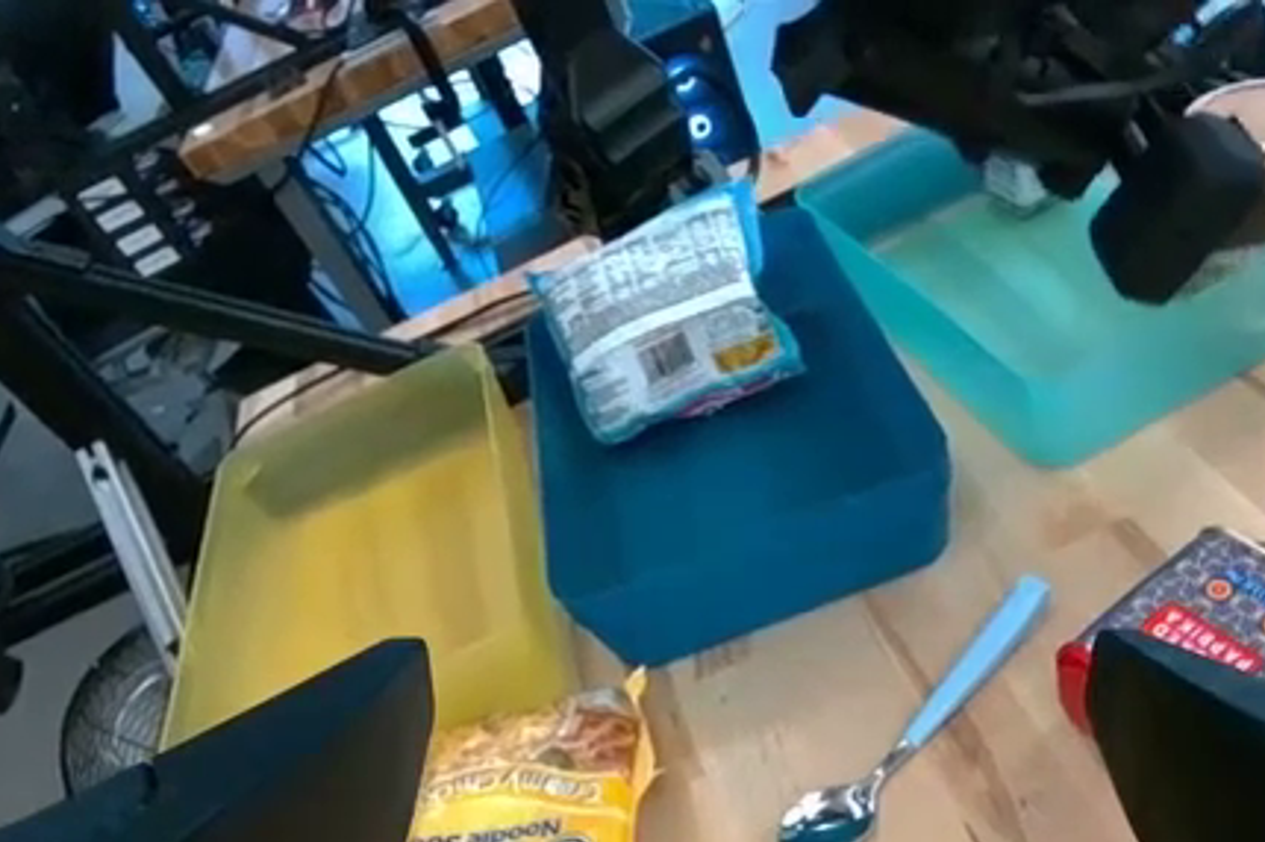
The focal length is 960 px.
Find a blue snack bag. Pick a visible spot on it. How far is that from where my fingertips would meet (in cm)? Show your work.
Where the fingertips would meet: at (786, 687), depth: about 10.9 cm
Blue snack bag: at (675, 340), depth: about 54.2 cm
Ahead = object depth - fingertip depth = 54.2 - 10.9 = 43.3 cm
Right of the fingertips: about -2.1 cm
Down from the fingertips: about -12.2 cm
Distance = sqrt(ahead^2 + right^2 + down^2) = sqrt(43.3^2 + (-2.1)^2 + (-12.2)^2) = 45.0 cm
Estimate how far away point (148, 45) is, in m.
1.541
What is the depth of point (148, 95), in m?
1.575
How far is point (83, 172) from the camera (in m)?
1.513
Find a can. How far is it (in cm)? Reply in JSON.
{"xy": [1222, 602], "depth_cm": 33.5}
